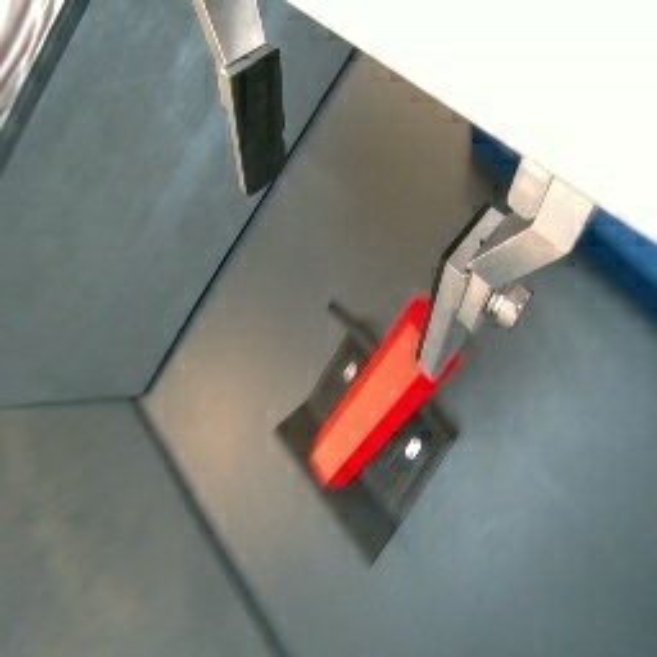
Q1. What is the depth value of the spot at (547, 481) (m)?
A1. 0.316 meters

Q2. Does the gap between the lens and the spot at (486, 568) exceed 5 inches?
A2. yep

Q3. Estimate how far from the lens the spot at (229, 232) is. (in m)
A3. 0.437 meters

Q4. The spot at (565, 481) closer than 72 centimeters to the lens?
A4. yep

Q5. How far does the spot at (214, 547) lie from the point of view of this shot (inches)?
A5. 16.1 inches

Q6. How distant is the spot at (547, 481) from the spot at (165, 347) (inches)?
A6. 15.4 inches

